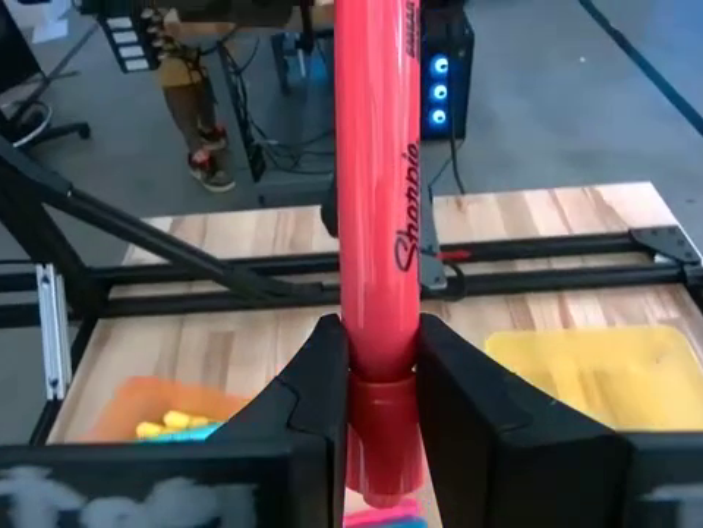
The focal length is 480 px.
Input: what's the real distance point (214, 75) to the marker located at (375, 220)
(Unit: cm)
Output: About 153.1cm
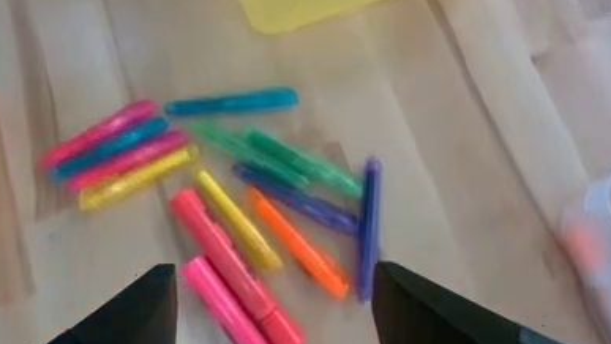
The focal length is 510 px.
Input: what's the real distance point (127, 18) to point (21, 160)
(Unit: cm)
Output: About 12.6cm
